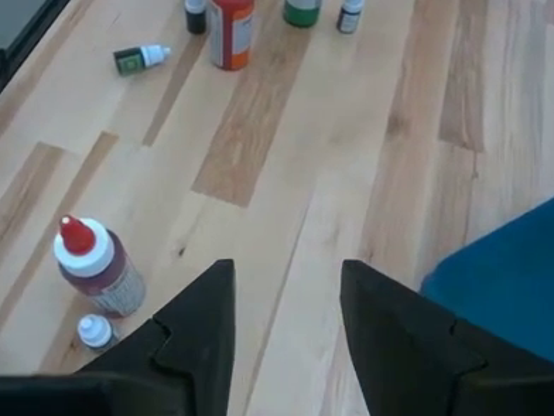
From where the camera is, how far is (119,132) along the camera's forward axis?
1.201ft

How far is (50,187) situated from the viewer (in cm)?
33.8

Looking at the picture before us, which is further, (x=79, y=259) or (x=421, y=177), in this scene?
(x=421, y=177)

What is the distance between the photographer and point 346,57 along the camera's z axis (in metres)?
0.428

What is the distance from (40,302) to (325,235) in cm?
20.6

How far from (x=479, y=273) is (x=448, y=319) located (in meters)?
0.295

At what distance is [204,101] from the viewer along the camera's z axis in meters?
0.389

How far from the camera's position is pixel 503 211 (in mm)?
372

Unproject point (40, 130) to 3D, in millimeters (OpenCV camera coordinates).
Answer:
(-193, -63, 359)

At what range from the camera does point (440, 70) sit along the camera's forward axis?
432 millimetres

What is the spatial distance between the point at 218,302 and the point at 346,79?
36.6cm

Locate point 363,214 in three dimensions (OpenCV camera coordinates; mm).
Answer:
(66, 5, 358)

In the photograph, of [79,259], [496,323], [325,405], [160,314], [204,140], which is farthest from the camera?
[204,140]

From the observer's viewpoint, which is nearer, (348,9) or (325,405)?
(325,405)

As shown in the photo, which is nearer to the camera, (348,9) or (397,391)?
(397,391)

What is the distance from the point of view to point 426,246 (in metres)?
0.352

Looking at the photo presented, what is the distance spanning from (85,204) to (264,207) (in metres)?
0.135

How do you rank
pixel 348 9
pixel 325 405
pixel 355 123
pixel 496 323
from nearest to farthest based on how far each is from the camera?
pixel 325 405 → pixel 496 323 → pixel 355 123 → pixel 348 9

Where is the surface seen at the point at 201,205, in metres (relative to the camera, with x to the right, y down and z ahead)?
(-0.058, -0.002, 0.346)

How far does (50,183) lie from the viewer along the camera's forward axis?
340mm

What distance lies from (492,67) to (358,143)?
165mm

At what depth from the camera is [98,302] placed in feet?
0.859

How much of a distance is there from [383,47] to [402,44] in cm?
1.9
